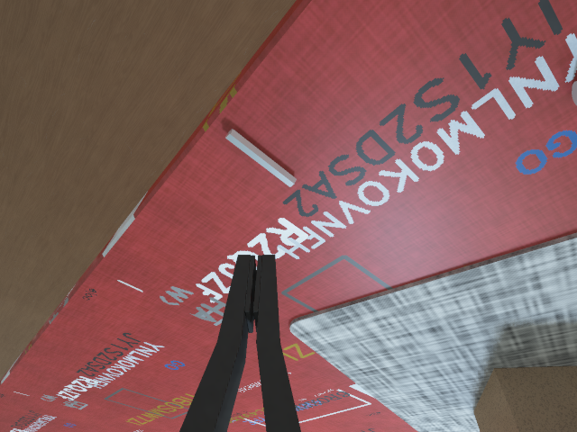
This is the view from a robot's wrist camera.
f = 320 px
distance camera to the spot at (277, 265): 0.202 m
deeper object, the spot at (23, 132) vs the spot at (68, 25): the spot at (23, 132)
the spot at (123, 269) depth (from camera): 0.214 m
